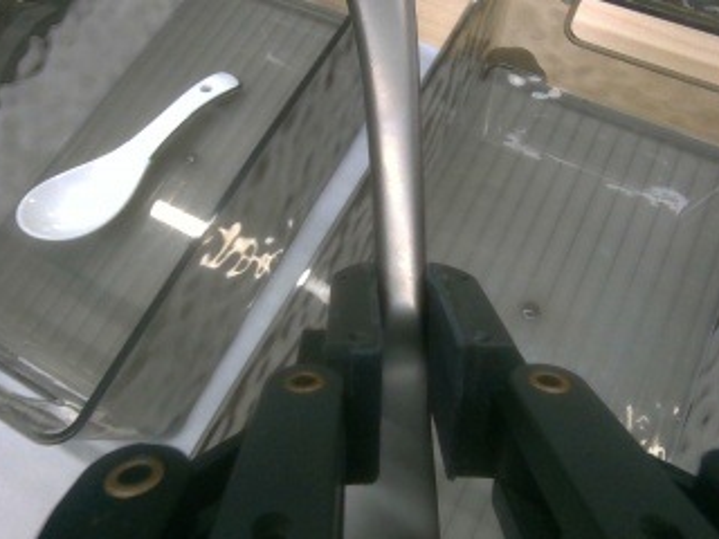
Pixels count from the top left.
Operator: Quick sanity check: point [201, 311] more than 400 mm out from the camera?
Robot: no
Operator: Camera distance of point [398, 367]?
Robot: That's 86 mm.
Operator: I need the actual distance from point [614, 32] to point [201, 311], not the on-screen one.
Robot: I'd say 225 mm.
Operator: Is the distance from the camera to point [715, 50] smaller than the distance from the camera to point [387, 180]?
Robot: no
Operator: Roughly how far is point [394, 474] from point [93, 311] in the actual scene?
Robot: Estimated: 204 mm.
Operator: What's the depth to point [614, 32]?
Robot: 228 mm from the camera.
